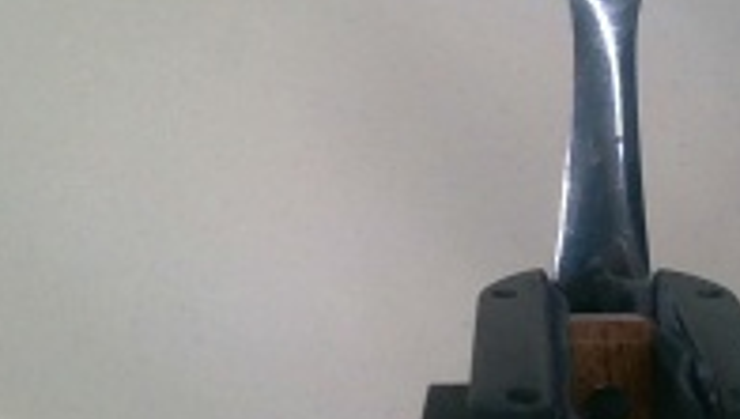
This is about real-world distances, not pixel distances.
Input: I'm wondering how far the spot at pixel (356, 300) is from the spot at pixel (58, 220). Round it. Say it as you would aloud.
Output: nine centimetres
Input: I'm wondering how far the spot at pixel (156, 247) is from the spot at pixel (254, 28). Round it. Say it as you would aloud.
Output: six centimetres
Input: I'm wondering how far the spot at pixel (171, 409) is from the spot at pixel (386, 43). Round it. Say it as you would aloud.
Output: eleven centimetres
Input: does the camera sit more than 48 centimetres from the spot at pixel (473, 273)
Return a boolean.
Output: false
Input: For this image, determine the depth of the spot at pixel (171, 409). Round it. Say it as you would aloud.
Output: twenty-two centimetres
